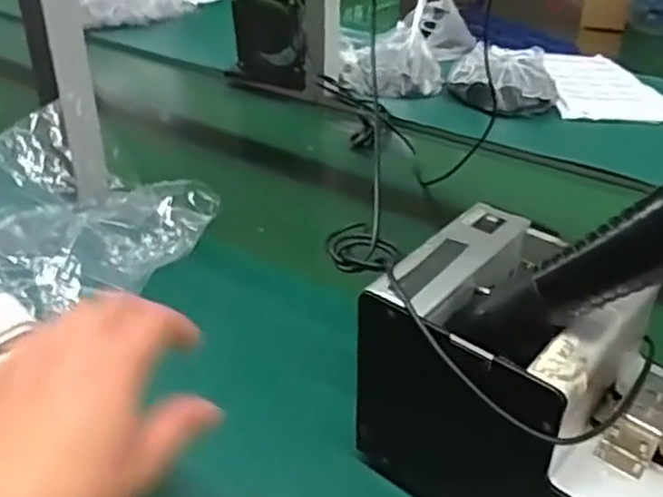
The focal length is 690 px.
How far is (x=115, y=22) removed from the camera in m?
1.379

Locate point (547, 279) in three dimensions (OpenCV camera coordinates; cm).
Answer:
(10.8, 1.6, 34.5)

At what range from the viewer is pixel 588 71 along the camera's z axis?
44.79 inches

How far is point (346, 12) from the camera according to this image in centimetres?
177.3

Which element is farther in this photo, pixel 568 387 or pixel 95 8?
pixel 95 8

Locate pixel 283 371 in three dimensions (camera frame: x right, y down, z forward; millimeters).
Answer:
(-40, 103, 578)

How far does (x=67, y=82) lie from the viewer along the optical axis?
2.265 feet

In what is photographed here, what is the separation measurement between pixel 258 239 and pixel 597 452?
1.404 ft

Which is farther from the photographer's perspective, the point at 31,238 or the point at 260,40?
the point at 260,40

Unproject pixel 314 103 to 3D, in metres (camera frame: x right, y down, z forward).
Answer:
(-0.027, -0.227, 1.081)

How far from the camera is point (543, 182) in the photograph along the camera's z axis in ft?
2.406

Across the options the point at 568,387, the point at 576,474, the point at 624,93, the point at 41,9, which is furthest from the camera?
the point at 624,93

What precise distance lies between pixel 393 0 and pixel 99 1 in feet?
2.762

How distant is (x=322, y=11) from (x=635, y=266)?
76.6 centimetres

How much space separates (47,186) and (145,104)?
2.756ft

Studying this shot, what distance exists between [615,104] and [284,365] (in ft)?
2.335

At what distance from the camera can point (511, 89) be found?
98.8 centimetres

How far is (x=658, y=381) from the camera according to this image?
38.3 centimetres

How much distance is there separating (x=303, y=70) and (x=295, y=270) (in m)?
0.487

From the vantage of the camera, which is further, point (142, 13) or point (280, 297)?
point (142, 13)

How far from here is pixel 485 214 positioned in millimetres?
441

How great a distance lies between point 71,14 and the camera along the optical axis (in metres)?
0.670

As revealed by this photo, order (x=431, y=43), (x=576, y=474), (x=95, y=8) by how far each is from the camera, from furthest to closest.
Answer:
(x=95, y=8), (x=431, y=43), (x=576, y=474)
